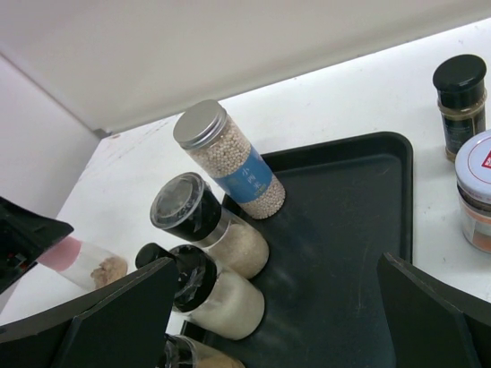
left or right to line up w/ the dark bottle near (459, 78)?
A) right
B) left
A) right
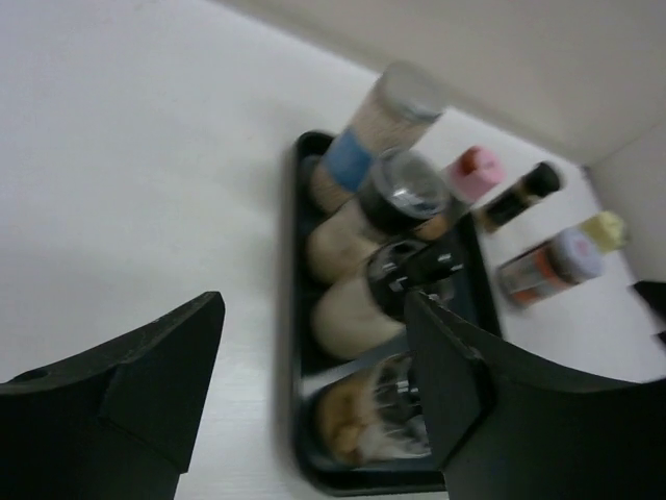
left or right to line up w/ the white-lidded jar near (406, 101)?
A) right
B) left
A) right
